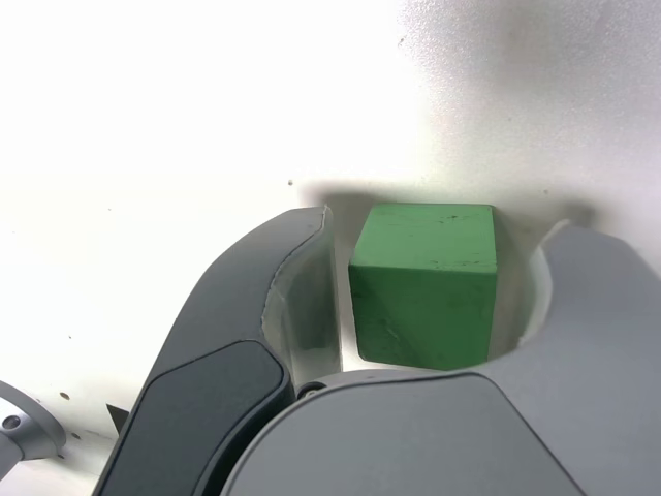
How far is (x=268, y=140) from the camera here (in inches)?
5.64

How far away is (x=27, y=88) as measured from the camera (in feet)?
0.525

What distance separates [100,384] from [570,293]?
31.0 centimetres

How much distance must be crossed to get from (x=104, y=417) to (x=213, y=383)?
314 mm

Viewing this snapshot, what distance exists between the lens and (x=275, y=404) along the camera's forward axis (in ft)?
0.214

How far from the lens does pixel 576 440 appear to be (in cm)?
5.1

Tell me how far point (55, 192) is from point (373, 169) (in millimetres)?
154

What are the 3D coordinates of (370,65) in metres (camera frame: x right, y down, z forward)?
(0.013, -0.055, 0.120)

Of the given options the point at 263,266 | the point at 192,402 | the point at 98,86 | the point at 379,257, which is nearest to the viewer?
the point at 192,402

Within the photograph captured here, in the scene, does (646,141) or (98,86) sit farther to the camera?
(98,86)

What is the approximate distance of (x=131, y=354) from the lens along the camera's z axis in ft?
0.826

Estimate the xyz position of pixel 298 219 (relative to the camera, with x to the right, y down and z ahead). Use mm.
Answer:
(-8, -8, 113)

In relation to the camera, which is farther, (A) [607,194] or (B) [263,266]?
(A) [607,194]

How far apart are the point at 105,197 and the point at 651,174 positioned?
205mm

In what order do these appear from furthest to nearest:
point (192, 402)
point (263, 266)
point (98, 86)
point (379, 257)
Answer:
point (98, 86) > point (379, 257) > point (263, 266) > point (192, 402)

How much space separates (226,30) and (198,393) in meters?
0.111

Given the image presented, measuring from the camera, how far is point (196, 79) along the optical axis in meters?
0.138

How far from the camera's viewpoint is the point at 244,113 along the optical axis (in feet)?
0.460

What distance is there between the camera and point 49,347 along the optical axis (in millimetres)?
278

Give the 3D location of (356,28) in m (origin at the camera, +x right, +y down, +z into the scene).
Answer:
(0.009, -0.064, 0.116)

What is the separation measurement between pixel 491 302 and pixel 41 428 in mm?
394

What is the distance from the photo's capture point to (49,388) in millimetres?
314

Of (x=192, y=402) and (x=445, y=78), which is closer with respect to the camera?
(x=192, y=402)
